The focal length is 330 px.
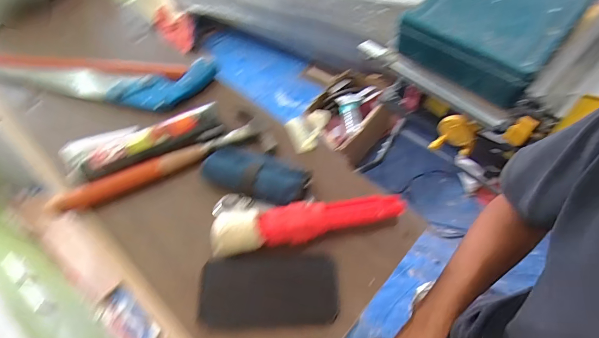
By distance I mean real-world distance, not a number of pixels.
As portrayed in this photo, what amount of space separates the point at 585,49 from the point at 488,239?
2.198 feet

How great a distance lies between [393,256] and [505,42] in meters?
0.617

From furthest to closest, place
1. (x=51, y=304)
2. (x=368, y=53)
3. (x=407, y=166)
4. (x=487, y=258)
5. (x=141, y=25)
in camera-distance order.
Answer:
(x=407, y=166), (x=51, y=304), (x=368, y=53), (x=141, y=25), (x=487, y=258)

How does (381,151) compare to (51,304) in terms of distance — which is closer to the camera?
(51,304)

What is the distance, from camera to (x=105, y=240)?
451 millimetres

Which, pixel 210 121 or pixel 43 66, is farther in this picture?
pixel 43 66

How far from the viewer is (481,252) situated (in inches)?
16.88

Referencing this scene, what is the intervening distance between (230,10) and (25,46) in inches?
52.30

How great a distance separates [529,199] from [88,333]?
57.53 inches

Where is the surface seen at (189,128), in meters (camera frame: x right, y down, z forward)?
(-0.166, -0.060, 0.494)

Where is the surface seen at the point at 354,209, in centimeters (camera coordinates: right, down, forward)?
(6.9, 5.1, 41.2)

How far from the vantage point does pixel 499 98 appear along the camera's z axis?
0.766 m

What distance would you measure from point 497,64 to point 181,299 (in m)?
0.777

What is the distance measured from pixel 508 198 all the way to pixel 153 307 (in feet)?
1.564

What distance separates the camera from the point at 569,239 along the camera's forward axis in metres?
0.289

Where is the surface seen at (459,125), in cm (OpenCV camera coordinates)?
(46.6, -12.6, 95.7)

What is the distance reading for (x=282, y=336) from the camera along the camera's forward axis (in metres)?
0.380

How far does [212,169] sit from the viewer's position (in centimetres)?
46.3

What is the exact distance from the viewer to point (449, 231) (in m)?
1.490

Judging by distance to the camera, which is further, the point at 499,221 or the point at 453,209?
the point at 453,209

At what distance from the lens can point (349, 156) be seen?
1521mm

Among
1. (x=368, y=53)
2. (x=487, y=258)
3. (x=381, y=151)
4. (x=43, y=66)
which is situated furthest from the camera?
(x=381, y=151)

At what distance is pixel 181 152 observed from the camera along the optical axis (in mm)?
492
